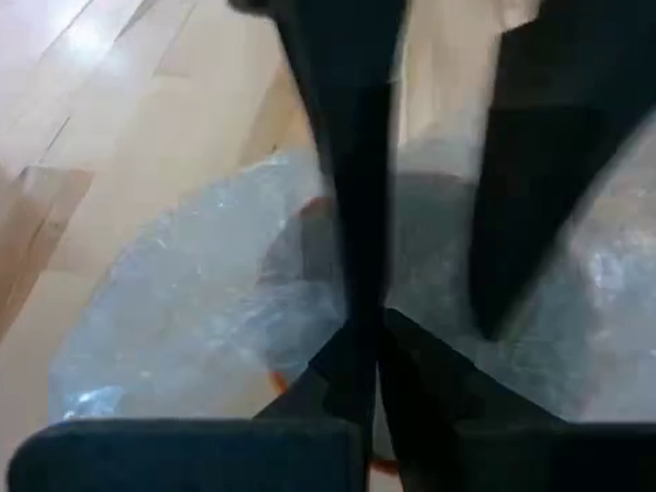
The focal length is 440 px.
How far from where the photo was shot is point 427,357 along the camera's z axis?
0.251ft

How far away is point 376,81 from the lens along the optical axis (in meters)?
0.098

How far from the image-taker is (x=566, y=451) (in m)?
0.035

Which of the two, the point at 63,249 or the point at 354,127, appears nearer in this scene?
the point at 354,127

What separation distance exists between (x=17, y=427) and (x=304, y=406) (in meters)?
0.206

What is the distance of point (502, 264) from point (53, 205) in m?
0.273

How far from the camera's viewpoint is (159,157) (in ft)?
1.013

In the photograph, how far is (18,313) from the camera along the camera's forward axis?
0.234m

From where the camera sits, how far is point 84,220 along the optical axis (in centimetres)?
27.3

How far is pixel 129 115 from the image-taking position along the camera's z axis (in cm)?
33.4

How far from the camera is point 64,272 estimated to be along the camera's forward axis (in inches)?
9.86

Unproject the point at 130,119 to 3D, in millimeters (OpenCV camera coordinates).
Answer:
(-147, -94, 331)

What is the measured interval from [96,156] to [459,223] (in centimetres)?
26.8

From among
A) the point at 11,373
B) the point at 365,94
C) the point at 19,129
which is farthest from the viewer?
the point at 19,129

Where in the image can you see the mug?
[320, 217]

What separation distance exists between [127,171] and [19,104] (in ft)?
0.382

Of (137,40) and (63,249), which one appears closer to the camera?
(63,249)

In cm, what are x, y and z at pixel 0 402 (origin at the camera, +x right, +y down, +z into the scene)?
(-15.3, 7.3, 20.7)
